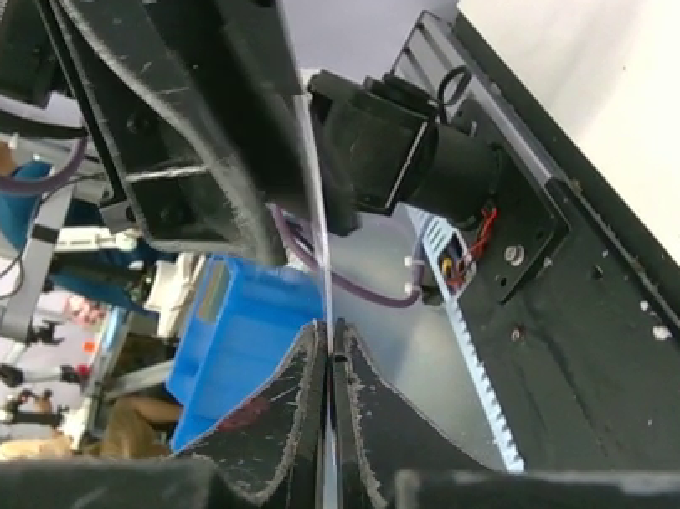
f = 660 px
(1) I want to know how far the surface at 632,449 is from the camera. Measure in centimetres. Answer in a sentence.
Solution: The depth of the surface at 632,449 is 30.6 centimetres.
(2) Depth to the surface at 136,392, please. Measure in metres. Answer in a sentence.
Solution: The surface at 136,392 sits 2.973 metres from the camera.
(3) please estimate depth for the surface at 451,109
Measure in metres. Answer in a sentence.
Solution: From the lens, the surface at 451,109 is about 0.579 metres away.
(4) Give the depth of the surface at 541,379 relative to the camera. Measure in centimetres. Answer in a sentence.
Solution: Along the camera's viewing axis, the surface at 541,379 is 37.3 centimetres out.
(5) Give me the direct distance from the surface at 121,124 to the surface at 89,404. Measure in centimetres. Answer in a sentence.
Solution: A straight line from the surface at 121,124 to the surface at 89,404 would be 299.7 centimetres long.
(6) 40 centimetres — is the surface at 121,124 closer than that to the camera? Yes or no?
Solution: Yes.
